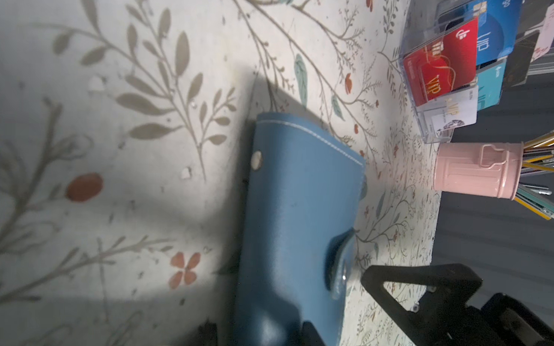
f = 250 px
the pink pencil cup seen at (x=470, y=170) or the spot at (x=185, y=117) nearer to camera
spot at (x=185, y=117)
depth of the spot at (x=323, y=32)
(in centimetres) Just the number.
13.8
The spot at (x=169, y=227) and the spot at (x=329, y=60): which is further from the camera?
spot at (x=329, y=60)
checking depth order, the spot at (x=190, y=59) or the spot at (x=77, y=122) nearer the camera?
spot at (x=77, y=122)
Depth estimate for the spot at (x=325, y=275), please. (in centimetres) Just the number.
10.7
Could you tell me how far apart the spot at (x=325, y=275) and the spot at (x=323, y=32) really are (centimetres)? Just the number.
11.2
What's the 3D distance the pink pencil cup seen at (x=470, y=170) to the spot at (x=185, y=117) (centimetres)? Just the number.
54.2
